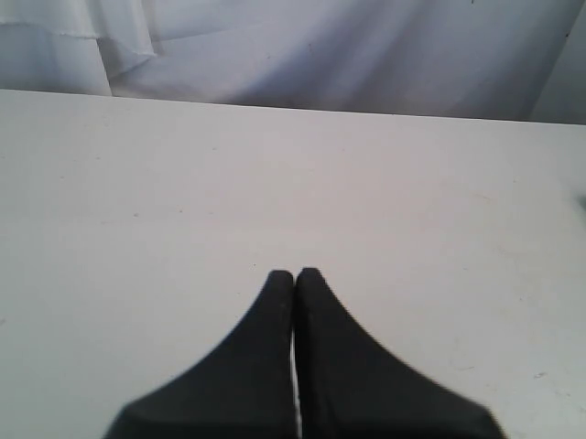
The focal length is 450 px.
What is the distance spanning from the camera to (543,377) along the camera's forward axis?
0.314 m

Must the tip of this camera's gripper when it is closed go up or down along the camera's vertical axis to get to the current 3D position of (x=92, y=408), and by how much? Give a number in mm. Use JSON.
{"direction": "down", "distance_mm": 96}

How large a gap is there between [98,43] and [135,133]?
0.303 metres

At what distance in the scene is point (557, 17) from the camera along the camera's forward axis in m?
0.796

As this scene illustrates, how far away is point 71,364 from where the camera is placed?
0.304 meters

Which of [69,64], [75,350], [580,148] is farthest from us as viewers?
[69,64]

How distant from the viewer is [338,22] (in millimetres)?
787

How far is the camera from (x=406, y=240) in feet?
1.415

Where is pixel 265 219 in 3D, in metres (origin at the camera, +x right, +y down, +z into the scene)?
(-0.026, 0.020, 0.449)

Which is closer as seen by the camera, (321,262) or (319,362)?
(319,362)

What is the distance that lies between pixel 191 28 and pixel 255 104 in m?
0.171

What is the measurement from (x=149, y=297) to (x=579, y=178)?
508 mm

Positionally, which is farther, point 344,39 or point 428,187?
point 344,39

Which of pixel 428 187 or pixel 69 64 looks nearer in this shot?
pixel 428 187

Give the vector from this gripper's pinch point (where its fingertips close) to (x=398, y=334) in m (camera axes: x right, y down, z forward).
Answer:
(0.078, 0.069, 0.218)

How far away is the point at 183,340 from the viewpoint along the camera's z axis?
0.324 m

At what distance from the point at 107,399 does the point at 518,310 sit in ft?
1.015

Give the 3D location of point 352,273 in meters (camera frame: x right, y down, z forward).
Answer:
(0.053, 0.064, 0.390)

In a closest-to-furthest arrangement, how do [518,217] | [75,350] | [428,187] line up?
[75,350] → [518,217] → [428,187]

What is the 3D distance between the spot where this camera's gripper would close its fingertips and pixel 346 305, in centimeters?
24.9

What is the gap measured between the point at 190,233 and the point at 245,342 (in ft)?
1.167

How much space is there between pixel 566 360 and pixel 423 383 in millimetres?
327

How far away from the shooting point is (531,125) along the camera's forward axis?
68.0 cm

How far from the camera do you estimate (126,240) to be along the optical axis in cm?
41.3

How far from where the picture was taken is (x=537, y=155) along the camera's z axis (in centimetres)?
59.6

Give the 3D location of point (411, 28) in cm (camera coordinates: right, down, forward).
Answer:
(21.7, -30.8, 81.9)

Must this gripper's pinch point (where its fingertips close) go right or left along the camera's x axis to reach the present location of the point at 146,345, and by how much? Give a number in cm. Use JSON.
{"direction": "left", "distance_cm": 10.3}
